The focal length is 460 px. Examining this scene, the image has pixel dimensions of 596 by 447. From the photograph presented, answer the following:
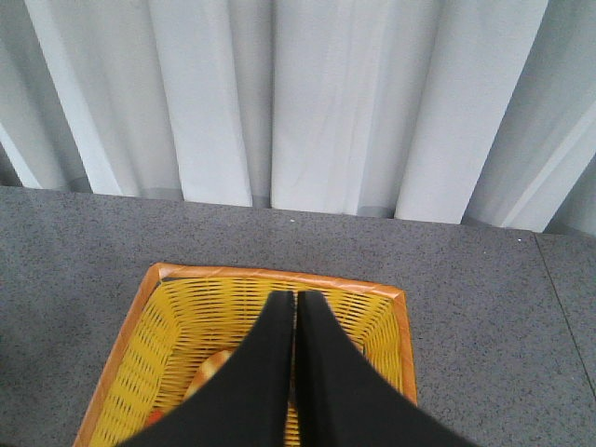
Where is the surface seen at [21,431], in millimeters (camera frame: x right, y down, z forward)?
(-264, 211, 445)

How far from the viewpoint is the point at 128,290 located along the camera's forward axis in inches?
22.27

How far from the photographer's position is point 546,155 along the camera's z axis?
0.560m

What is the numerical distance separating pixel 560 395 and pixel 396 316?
0.200m

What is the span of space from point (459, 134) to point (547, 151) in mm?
110

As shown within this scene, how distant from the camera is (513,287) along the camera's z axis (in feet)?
1.958

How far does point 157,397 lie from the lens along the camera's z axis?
0.467 m

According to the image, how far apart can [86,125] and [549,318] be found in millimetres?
622

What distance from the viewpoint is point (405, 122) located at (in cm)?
58.5

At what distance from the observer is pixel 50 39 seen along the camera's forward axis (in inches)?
19.67

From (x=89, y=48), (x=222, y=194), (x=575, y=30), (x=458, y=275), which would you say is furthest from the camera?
(x=222, y=194)

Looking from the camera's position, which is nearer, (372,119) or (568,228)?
(372,119)

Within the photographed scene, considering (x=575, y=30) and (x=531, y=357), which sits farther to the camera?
(x=531, y=357)

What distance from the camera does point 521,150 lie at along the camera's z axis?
578 millimetres

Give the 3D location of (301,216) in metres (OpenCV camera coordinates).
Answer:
(0.009, 0.005, 0.661)

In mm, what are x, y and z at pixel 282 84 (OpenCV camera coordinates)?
(-14, -144, 516)

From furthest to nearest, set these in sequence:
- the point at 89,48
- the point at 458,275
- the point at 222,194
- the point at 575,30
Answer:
the point at 222,194, the point at 458,275, the point at 89,48, the point at 575,30

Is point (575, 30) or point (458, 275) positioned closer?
point (575, 30)

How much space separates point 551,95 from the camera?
0.518 meters

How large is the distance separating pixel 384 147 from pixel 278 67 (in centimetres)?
19.1

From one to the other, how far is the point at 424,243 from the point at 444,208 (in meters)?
0.059

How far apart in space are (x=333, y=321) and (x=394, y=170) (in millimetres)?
573

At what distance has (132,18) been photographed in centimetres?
50.2
